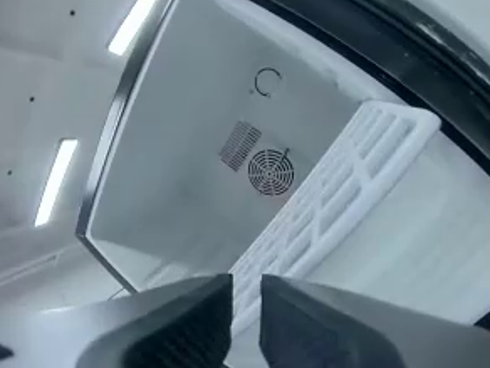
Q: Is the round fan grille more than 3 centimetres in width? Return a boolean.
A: True
